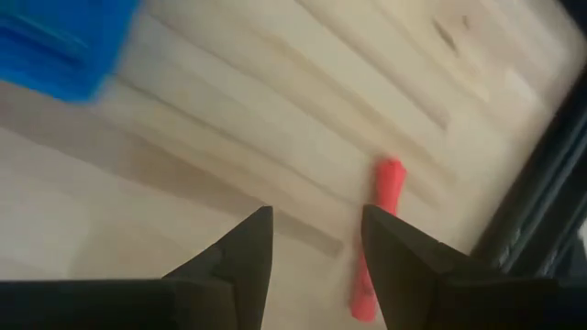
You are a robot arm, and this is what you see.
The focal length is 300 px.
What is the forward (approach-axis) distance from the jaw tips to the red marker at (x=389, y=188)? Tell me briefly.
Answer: About 93 millimetres, forward only.
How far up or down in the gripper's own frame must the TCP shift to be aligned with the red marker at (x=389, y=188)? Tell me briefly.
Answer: Move 31 millimetres down.
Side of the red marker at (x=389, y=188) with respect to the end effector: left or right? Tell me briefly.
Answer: Right for the red marker at (x=389, y=188).
